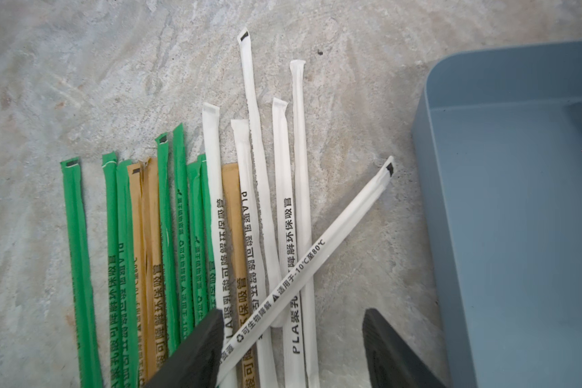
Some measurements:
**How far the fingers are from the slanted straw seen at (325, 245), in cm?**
The slanted straw seen at (325, 245) is 5.4 centimetres away.

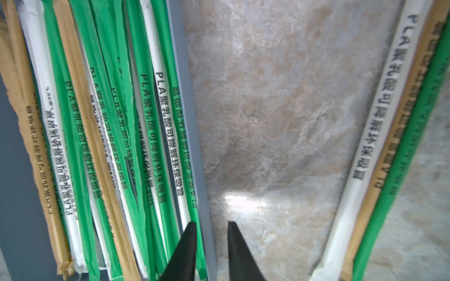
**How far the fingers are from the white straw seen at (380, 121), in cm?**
The white straw seen at (380, 121) is 11.6 centimetres away.

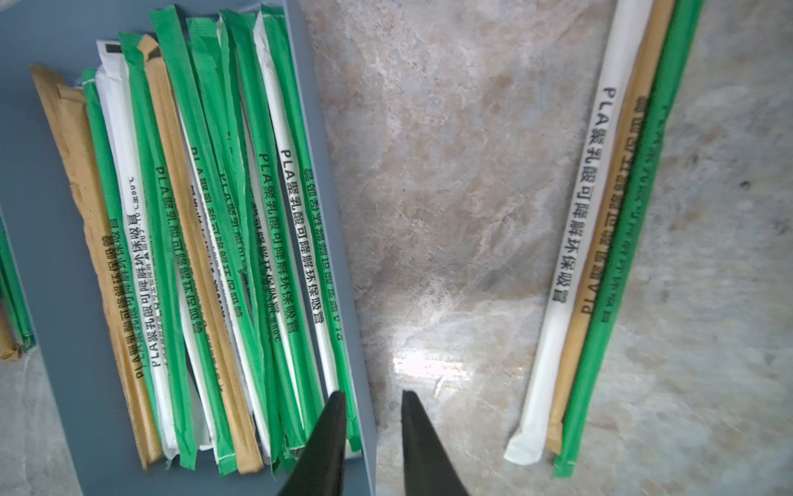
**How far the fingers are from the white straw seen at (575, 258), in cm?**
The white straw seen at (575, 258) is 10.5 centimetres away.

